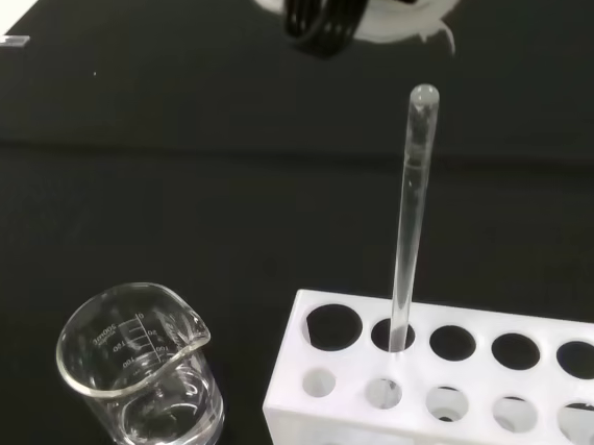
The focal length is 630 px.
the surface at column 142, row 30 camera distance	75 cm
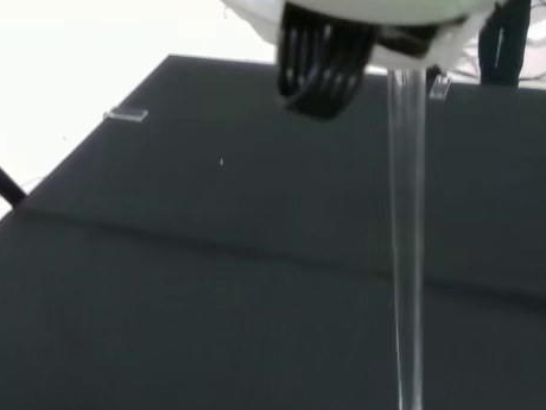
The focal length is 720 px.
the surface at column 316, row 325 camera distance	55 cm
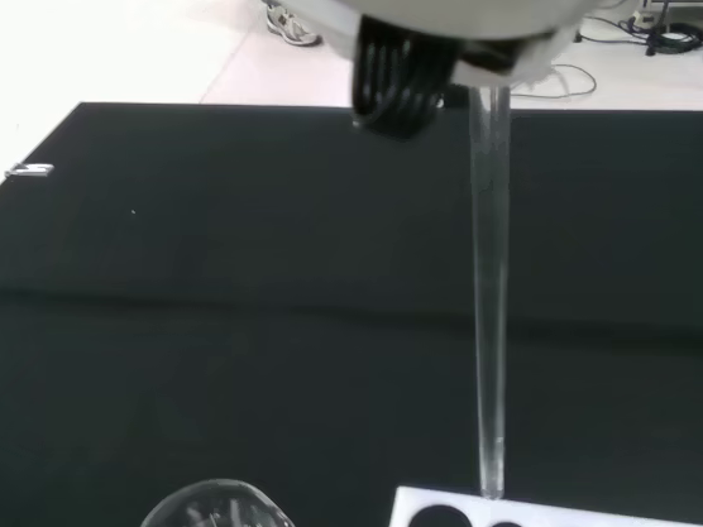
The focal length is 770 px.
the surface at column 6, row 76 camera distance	261 cm
